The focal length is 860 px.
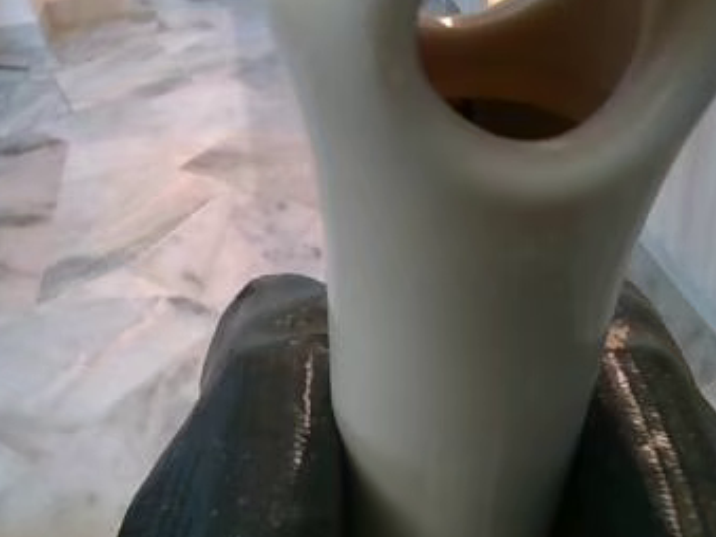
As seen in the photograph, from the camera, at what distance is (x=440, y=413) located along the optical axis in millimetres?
61

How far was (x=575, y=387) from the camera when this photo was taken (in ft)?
0.204

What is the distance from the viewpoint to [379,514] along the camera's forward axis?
6.9cm

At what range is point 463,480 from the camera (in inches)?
2.53

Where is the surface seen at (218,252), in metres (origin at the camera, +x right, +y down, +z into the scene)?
(-0.237, -0.028, 1.473)

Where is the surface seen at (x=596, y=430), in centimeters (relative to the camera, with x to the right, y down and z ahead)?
(2.0, 1.4, 7.2)

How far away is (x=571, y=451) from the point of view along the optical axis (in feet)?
0.229

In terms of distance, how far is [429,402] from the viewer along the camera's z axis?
2.39 inches

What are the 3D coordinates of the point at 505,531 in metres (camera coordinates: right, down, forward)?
(0.012, 0.021, 0.069)

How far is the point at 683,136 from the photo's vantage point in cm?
6.7

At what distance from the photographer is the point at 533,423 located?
62 millimetres

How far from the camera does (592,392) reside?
0.067 metres
